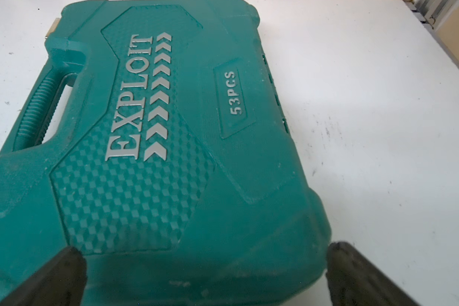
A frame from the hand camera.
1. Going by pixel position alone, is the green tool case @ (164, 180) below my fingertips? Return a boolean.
False.
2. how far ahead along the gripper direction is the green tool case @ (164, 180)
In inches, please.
1.7 in from the fingertips.
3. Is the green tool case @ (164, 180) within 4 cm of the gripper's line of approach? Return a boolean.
true
